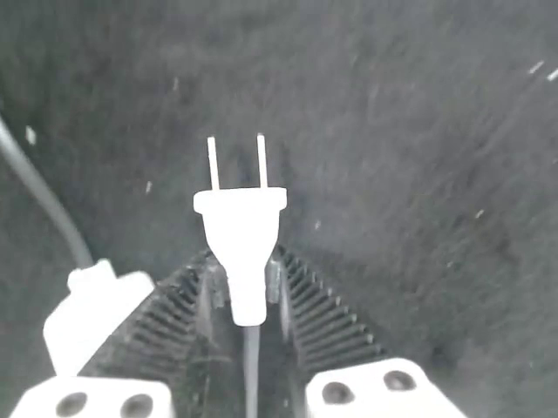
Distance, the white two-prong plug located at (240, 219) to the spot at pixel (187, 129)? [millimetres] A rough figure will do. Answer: around 30 millimeters
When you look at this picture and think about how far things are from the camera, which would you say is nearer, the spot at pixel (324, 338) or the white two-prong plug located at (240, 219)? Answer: the spot at pixel (324, 338)
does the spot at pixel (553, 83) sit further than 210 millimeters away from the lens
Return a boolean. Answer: false
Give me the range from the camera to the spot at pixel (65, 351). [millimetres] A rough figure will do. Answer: around 113 millimeters
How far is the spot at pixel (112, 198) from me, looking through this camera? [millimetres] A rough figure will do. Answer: around 119 millimeters
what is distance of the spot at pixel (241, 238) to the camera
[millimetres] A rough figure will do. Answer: around 113 millimeters
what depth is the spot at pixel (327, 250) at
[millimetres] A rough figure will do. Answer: around 128 millimeters
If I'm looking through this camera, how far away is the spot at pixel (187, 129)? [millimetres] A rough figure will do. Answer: around 115 millimeters
